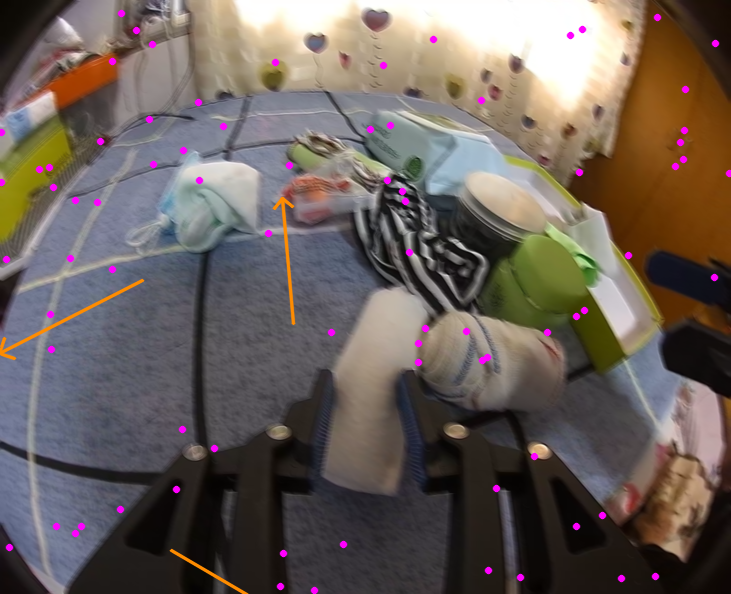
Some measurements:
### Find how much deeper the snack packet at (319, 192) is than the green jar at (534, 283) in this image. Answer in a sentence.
The snack packet at (319, 192) is farther by 4.1 cm.

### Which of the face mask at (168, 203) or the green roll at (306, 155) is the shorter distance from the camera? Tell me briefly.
The face mask, it seems.

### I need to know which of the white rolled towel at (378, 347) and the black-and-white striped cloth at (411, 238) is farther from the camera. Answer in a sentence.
The black-and-white striped cloth is deeper.

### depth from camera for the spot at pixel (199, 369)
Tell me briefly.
12.9 cm.

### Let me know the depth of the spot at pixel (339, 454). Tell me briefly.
10.1 cm.

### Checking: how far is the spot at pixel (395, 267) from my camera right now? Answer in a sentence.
I'd estimate 16.4 cm.

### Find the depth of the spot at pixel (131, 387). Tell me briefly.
About 11.4 cm.

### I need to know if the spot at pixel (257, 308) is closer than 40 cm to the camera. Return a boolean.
true

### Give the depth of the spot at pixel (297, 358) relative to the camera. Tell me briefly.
Close to 14.3 cm.

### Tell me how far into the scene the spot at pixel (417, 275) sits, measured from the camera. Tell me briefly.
Approximately 14.7 cm.

